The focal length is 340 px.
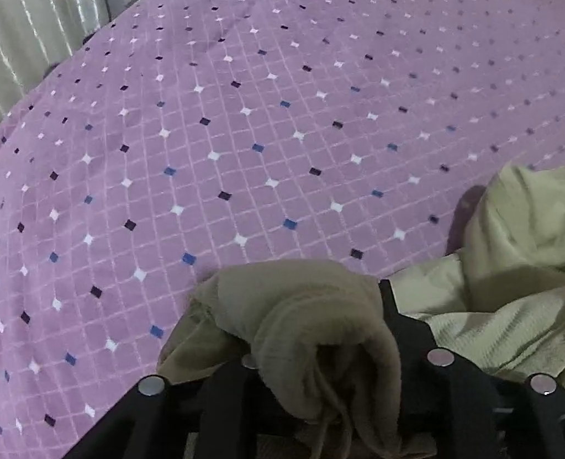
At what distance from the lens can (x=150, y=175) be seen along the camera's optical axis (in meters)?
0.24

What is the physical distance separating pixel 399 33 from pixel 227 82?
0.701 feet

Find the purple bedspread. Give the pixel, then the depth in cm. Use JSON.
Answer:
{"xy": [261, 107], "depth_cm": 27.5}

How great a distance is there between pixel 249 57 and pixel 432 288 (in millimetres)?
262

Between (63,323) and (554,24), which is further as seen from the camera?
(554,24)

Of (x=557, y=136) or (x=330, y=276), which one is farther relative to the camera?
(x=557, y=136)

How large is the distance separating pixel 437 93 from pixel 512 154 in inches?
3.87

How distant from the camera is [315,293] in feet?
0.26

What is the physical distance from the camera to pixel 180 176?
24.5 cm

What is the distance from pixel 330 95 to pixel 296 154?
2.90 inches

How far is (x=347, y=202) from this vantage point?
0.24 meters

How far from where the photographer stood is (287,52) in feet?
1.00

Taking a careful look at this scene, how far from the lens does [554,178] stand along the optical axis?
21.2 centimetres

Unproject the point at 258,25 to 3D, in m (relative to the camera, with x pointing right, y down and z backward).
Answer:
(-0.035, -0.219, -0.325)

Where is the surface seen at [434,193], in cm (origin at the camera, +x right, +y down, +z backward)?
(11.9, -2.8, -25.0)

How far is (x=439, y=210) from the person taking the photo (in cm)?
24.4

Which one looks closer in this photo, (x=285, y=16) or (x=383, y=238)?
(x=383, y=238)

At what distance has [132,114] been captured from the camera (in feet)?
0.88
